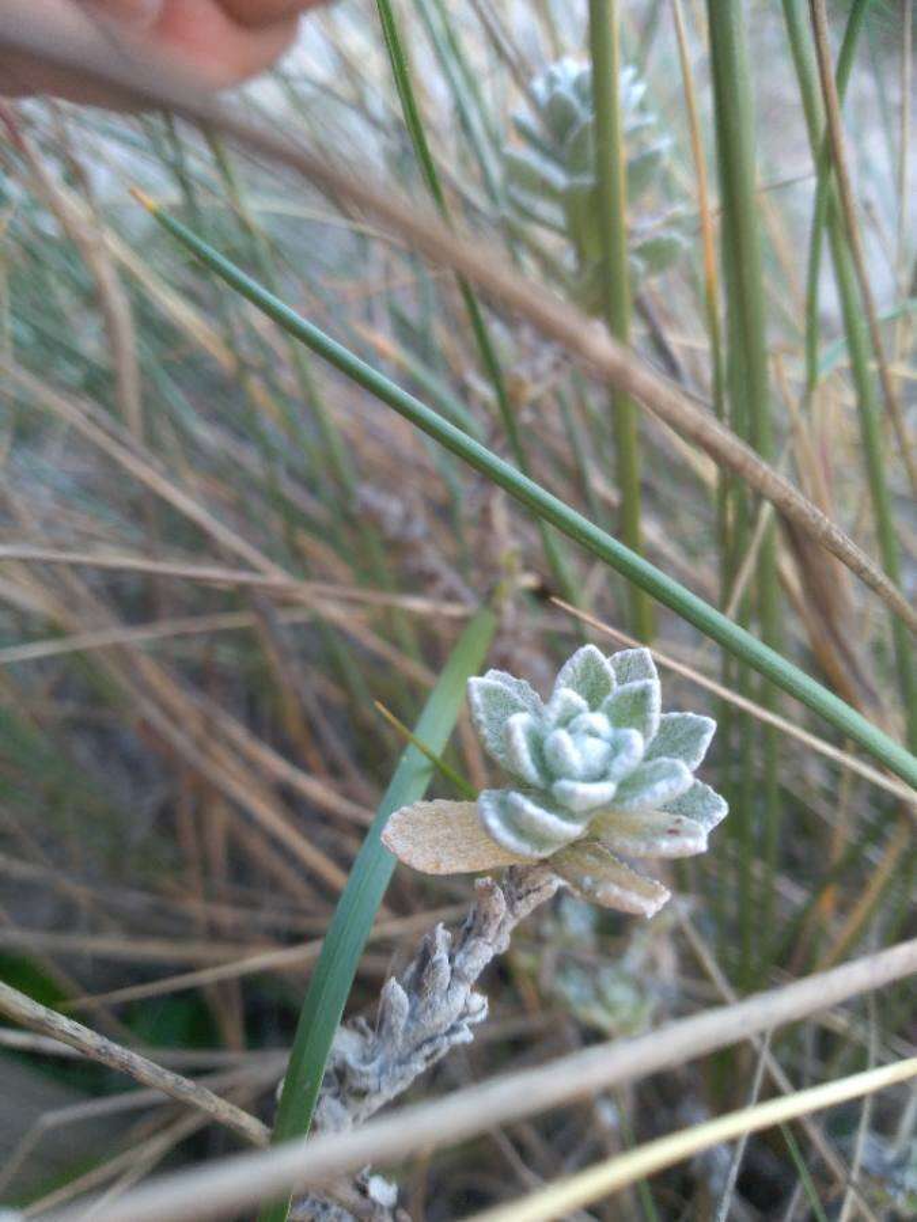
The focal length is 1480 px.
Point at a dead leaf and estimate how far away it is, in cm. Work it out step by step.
Pixel: (444, 839)
Opposite edges: (385, 826), (527, 858)
Size in pixels = √((527 - 385)² + (858 - 826)²) = 146 px
Actual size ≈ 1.3 cm
Distance from the camera = focal length × actual size / size in pixels = 1480 × 1.3 / 146 = 13.2 cm
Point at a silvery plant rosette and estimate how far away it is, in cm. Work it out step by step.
Pixel: (576, 784)
Opposite edges: (383, 838), (709, 743)
Size in pixels = √((709 - 383)² + (838 - 743)²) = 340 px
Actual size ≈ 3.1 cm
Distance from the camera = focal length × actual size / size in pixels = 1480 × 3.1 / 340 = 13.5 cm
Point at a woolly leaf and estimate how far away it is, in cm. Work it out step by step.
Pixel: (650, 834)
Opposite edges: (590, 827), (705, 839)
Size in pixels = √((705 - 590)² + (839 - 827)²) = 116 px
Actual size ≈ 1.0 cm
Distance from the camera = focal length × actual size / size in pixels = 1480 × 1.0 / 116 = 12.8 cm
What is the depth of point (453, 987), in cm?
13.5
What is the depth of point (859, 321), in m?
0.184
